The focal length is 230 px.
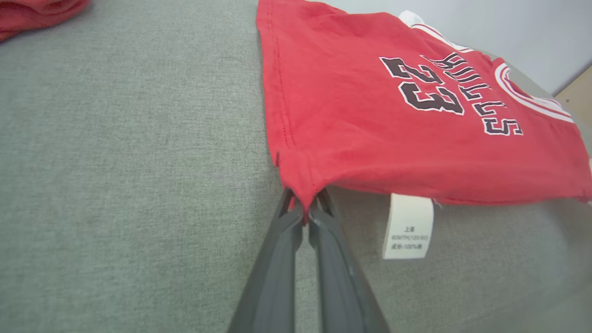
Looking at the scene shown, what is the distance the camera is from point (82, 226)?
108mm

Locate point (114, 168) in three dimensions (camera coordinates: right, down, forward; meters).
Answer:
(-0.105, -0.004, 0.125)

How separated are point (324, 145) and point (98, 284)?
0.490 ft

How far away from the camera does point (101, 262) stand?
0.104 metres

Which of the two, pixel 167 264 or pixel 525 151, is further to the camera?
pixel 525 151

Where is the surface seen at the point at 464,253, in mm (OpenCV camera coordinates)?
(123, 58, 160)

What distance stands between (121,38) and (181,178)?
0.501ft

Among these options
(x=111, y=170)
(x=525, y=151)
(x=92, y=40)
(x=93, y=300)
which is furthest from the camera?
(x=525, y=151)

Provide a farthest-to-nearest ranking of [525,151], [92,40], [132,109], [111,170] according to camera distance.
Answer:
[525,151]
[92,40]
[132,109]
[111,170]

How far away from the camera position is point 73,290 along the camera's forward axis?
0.096m

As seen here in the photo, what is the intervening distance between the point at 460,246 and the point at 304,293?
0.411 ft

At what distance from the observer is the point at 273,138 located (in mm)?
155

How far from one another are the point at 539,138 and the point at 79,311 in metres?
0.431

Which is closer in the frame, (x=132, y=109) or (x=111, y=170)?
(x=111, y=170)

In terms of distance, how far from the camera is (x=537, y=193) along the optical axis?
186mm

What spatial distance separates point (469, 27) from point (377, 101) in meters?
0.755

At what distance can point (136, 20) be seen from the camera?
20.4 cm

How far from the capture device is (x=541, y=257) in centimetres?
17.9

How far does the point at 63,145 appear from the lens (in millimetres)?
123

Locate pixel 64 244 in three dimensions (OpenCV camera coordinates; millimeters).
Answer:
(-114, 34, 103)

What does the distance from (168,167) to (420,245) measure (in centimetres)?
15.0

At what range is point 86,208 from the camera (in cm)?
11.2

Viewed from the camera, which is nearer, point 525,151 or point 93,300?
point 93,300
